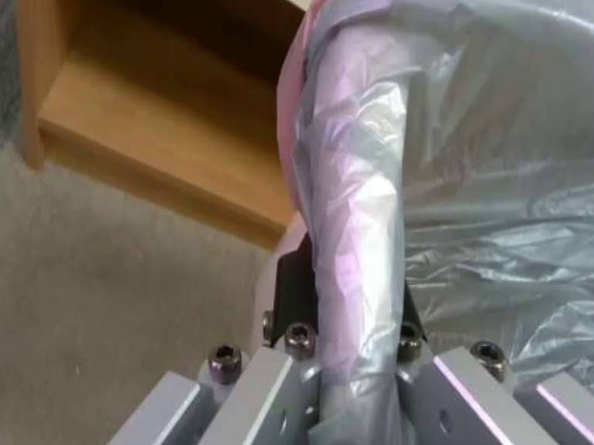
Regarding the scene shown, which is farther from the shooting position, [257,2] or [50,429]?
[257,2]

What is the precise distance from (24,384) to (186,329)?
158 mm

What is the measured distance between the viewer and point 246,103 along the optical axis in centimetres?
55.0

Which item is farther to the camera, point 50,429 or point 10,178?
point 10,178

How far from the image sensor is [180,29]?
0.547 m

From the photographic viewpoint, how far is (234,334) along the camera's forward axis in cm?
46.8

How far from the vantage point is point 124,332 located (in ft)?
1.323

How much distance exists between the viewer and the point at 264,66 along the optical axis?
60.7 cm

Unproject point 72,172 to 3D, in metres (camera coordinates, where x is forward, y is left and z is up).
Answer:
(0.443, 0.266, 0.044)

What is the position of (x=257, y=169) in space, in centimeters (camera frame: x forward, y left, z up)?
(50.6, 5.4, 5.3)

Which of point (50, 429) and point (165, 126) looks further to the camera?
point (165, 126)

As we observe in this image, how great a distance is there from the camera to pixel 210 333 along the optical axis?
453 mm

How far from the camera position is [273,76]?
605 mm

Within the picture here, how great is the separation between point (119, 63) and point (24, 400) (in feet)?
0.982

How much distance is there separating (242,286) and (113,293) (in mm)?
157

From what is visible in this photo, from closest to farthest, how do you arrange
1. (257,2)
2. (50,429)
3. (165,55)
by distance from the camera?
(50,429) → (165,55) → (257,2)

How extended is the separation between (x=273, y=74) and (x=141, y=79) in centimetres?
21.1

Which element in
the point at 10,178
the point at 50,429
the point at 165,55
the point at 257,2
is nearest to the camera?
the point at 50,429

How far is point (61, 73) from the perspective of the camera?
419 mm

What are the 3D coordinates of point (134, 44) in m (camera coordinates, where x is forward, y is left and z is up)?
(0.491, 0.211, 0.173)

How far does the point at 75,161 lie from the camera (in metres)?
0.429

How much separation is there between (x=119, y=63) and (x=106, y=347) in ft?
0.847

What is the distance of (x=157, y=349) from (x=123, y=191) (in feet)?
0.511
